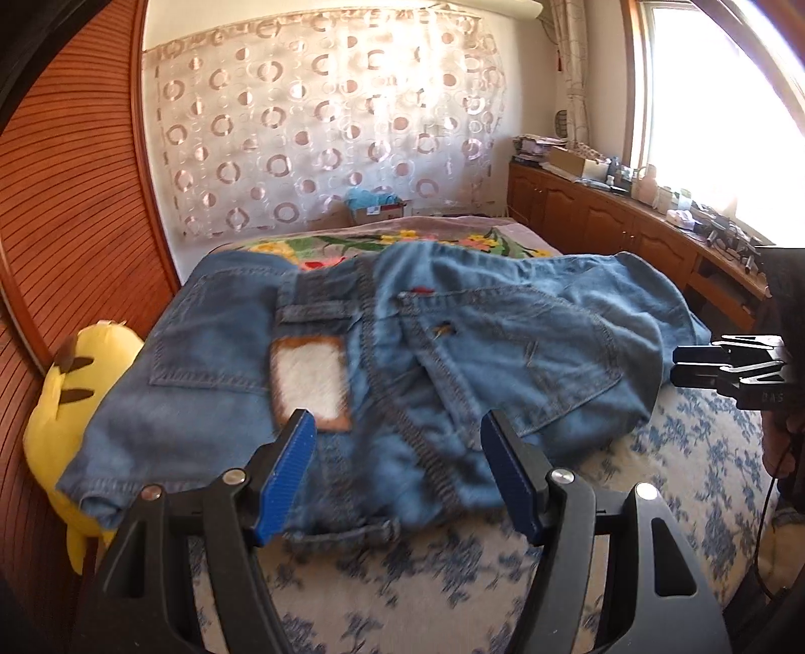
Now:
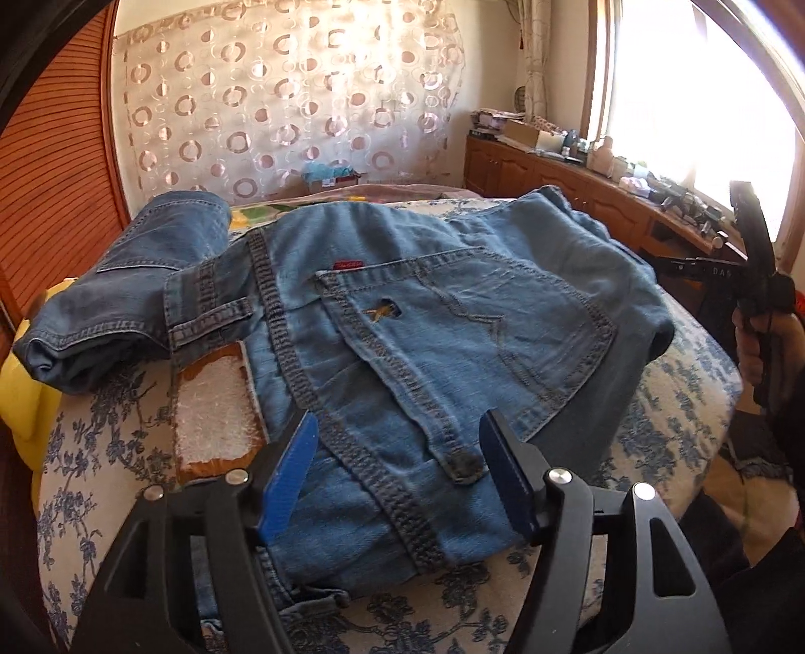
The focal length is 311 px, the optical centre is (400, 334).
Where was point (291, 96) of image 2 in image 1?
[332, 119]
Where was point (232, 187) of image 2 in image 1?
[272, 212]
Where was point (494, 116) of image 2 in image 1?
[538, 142]
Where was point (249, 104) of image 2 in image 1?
[289, 126]
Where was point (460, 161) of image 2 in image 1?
[503, 189]
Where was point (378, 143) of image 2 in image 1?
[422, 170]
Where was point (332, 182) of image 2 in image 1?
[377, 210]
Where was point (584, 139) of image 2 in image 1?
[627, 166]
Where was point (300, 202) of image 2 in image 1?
[349, 235]
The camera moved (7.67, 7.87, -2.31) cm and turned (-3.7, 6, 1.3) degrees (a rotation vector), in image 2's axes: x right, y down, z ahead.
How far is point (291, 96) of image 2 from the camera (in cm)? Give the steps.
Match in image 1: (332, 119)
Lens distortion: too large to triangulate
Estimated depth: about 137.7 cm
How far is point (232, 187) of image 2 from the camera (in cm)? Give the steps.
Match in image 1: (272, 212)
Lens distortion: too large to triangulate
Estimated depth: about 161.4 cm
